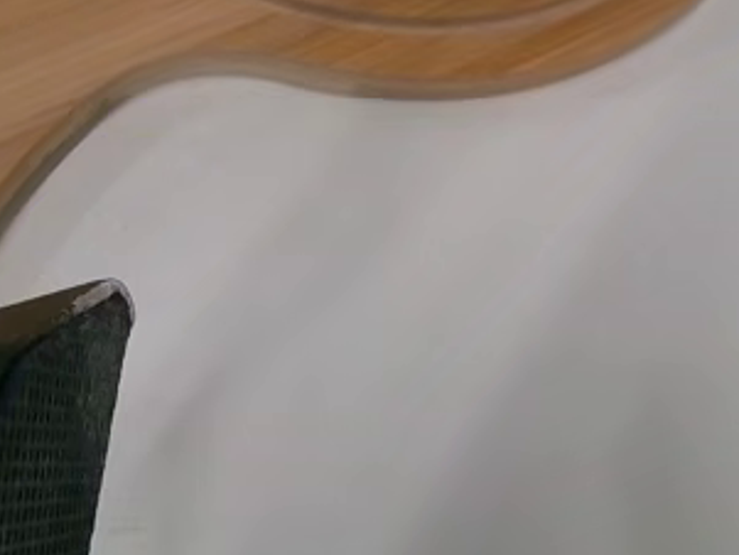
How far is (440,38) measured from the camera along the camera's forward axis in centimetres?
17.6

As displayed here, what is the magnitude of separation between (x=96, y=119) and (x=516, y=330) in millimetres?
83

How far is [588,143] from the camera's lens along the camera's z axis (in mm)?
187

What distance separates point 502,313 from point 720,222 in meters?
0.051

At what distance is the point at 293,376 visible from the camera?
163 mm

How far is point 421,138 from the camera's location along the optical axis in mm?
180

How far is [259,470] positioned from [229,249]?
37mm

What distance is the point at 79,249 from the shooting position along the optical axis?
0.528 ft

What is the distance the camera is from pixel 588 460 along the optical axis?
0.550 ft

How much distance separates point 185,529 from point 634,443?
3.05 inches

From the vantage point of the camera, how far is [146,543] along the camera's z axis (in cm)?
15.0

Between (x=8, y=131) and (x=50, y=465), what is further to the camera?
(x=8, y=131)

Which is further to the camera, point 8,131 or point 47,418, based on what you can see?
point 8,131

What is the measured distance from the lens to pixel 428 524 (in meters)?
0.160

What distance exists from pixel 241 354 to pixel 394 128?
0.167 feet

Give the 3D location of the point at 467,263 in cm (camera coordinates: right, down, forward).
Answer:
(1.8, -0.3, 17.5)

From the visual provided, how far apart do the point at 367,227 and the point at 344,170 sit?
11 millimetres

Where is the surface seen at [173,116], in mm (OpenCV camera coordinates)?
(-35, -29, 171)

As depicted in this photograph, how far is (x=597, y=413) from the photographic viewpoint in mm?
171

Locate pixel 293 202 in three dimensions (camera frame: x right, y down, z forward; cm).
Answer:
(-1.3, -1.3, 17.1)
